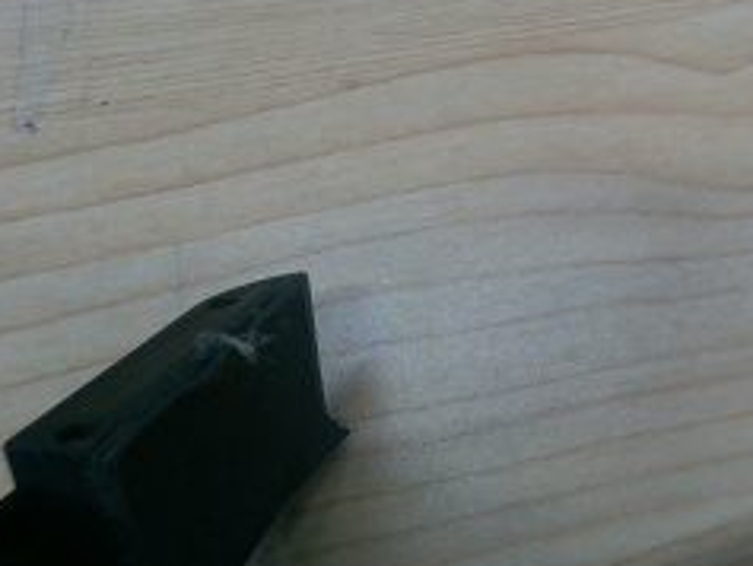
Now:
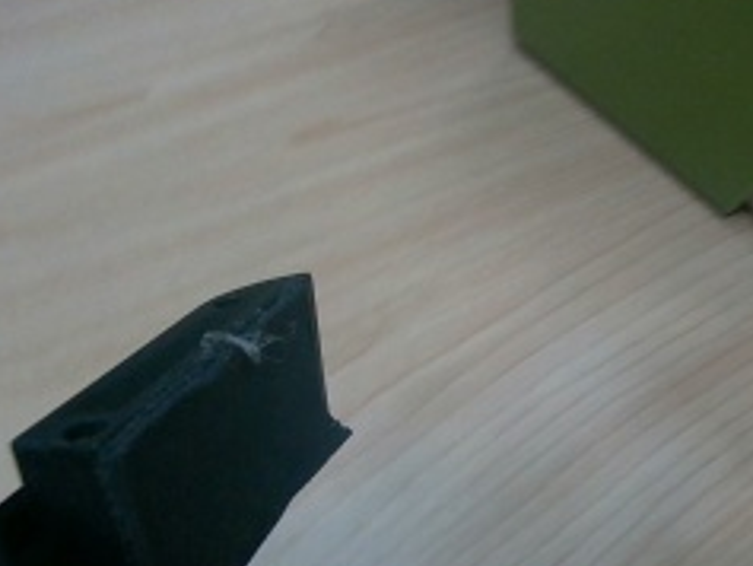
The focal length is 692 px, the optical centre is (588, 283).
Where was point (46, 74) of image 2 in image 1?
out of view
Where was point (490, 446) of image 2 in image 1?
out of view
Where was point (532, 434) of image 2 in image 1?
out of view
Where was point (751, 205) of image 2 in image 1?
out of view
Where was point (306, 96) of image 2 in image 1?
out of view
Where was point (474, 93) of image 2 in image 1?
out of view
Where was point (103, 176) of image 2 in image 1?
out of view
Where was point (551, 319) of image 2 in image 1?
out of view
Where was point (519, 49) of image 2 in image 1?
out of view
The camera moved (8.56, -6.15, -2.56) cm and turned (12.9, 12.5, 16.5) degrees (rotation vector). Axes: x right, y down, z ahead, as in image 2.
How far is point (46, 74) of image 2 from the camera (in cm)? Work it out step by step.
Match in image 1: out of view, so can't triangulate
Depth by eye ~ 25.4 cm
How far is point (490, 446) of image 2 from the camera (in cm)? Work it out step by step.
Match in image 1: out of view, so can't triangulate
Depth by eye ~ 16.8 cm
